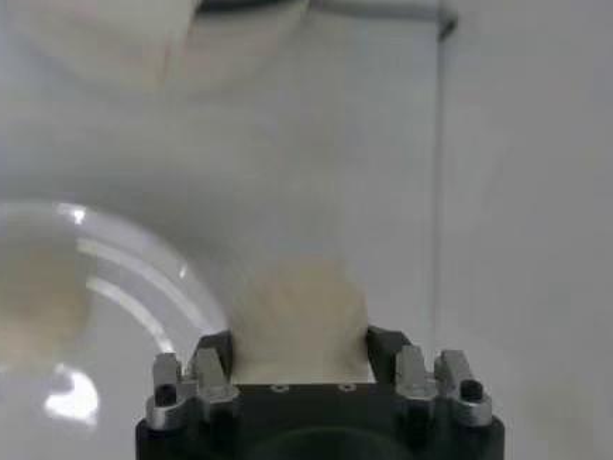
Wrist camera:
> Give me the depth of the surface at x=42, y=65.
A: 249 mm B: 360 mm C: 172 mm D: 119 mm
B
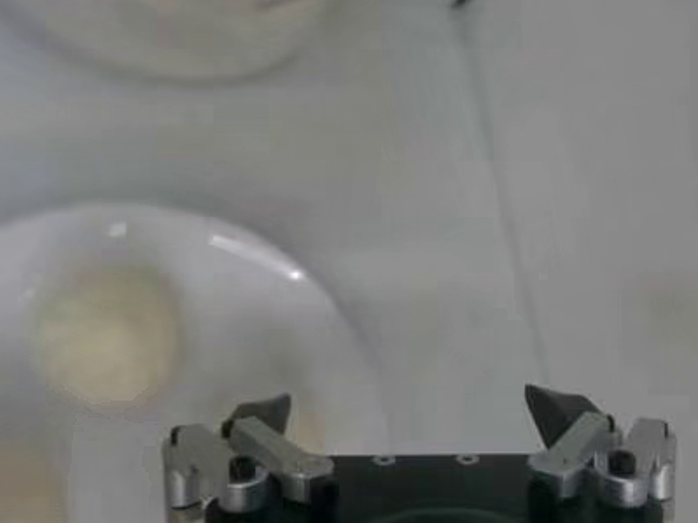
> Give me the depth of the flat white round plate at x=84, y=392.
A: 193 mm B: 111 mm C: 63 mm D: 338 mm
D
